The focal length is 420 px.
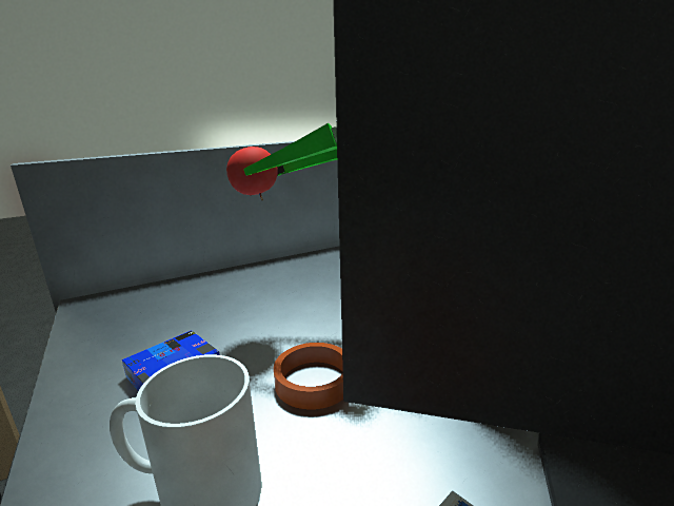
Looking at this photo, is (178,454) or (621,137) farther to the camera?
(178,454)

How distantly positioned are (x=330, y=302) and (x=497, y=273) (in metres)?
0.421

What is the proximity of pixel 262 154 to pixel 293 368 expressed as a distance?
10.68 inches

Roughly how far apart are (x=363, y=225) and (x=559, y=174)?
0.126m

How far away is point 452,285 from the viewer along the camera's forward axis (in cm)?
29.4

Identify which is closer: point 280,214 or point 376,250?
point 376,250

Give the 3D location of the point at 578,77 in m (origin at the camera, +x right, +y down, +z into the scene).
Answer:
(0.134, -0.097, 0.231)

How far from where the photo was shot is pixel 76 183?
669 millimetres

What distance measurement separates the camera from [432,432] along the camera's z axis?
1.372ft

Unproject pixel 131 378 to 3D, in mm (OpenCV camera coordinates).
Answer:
(-244, 149, 496)

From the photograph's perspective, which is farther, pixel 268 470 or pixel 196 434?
pixel 268 470

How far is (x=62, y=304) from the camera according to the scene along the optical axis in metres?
0.699

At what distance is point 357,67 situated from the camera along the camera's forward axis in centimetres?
25.9

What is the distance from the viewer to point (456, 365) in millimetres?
316

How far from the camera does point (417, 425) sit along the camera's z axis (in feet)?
1.404

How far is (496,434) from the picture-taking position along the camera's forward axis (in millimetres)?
413

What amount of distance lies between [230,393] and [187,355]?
0.164 m

